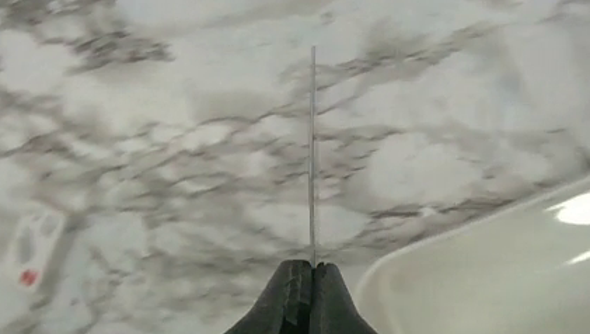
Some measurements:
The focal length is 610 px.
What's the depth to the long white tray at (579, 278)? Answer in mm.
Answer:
334 mm
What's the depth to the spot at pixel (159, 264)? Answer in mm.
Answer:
390 mm
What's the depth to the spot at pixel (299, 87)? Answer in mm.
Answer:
378 mm
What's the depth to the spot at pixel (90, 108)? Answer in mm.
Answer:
408 mm
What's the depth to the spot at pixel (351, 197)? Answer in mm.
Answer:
366 mm
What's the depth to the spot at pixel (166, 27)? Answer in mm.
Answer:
400 mm
